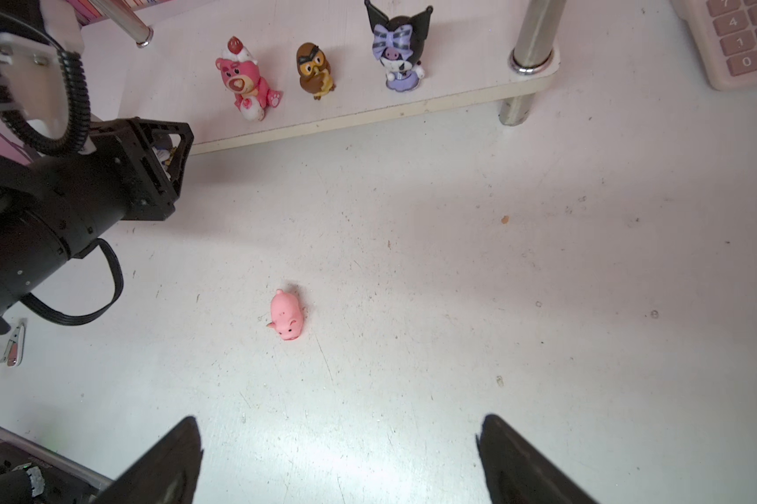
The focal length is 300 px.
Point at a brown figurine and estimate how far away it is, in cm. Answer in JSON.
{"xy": [312, 63], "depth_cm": 26.9}
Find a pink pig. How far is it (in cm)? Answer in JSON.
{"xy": [286, 314], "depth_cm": 30.9}
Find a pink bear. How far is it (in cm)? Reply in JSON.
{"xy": [242, 78], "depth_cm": 28.6}
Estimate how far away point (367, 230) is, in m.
0.328
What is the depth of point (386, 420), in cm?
28.1
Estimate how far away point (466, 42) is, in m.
0.266
